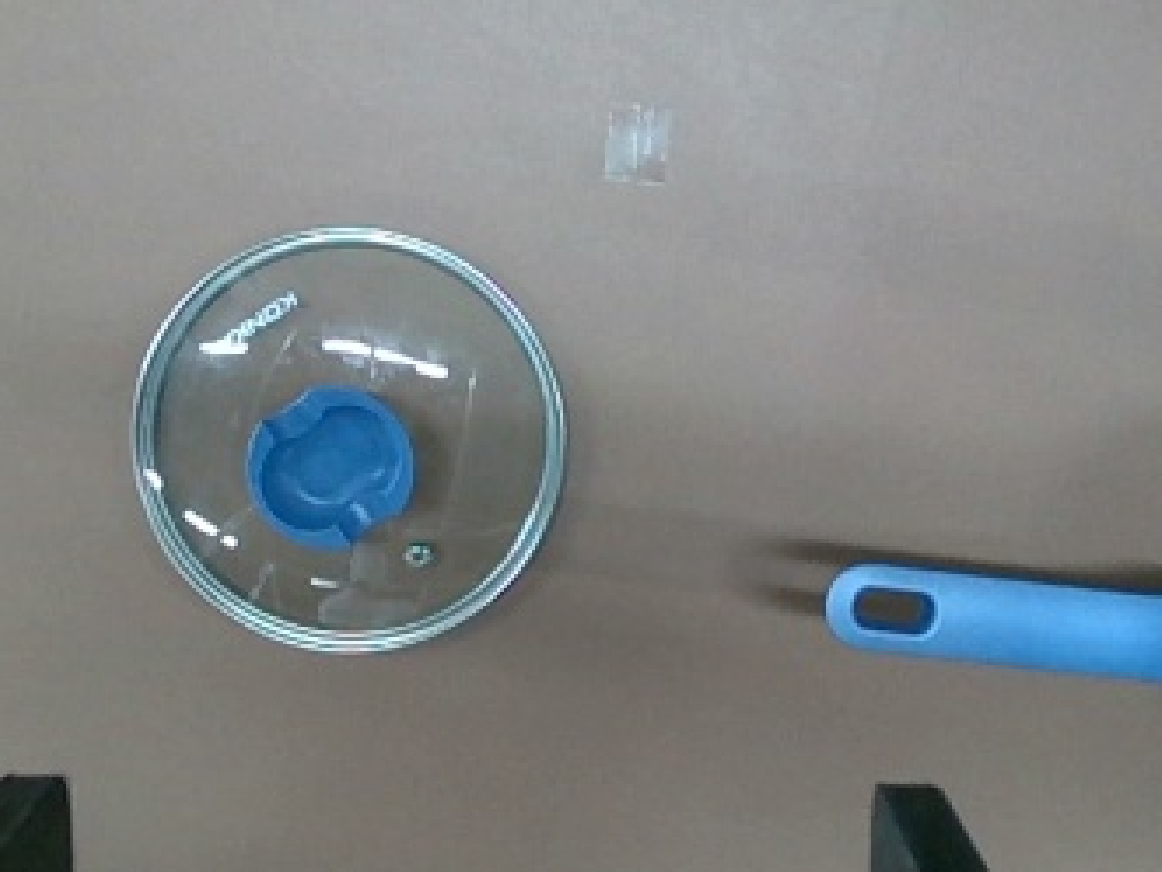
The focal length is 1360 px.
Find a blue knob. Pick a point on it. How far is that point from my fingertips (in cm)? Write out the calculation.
Where the fingertips would meet: pixel (478, 808), depth ~ 16.4 cm
Blue knob: pixel (330, 457), depth ~ 49.5 cm
Forward = object depth - fingertip depth = 49.5 - 16.4 = 33.1 cm
Right of the fingertips ~ -7.5 cm
Down from the fingertips ~ -0.3 cm
Straight-line distance = sqrt(forward**2 + right**2 + down**2) = sqrt(33.1**2 + (-7.5)**2 + (-0.3)**2) = 33.9 cm
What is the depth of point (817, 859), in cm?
55.7
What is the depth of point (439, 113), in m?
0.532
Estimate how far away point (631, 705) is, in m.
0.552
